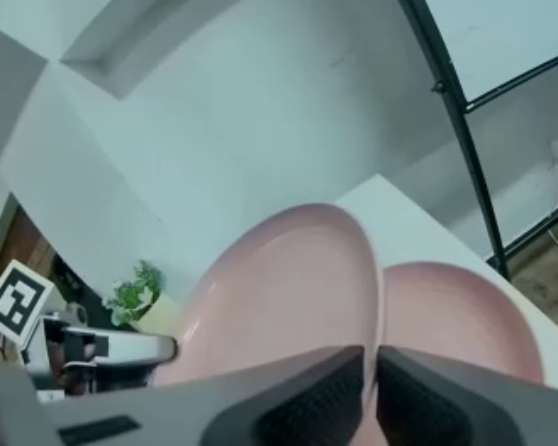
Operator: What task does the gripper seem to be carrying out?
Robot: Handling pink plates
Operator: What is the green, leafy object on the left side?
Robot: A potted plant
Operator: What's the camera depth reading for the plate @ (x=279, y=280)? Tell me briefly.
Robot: Around 23.0 cm.
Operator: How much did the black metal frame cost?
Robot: The photo doesn't show what the frame cost, so I can't tell.
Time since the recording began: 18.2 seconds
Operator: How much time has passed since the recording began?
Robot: 18.2 seconds
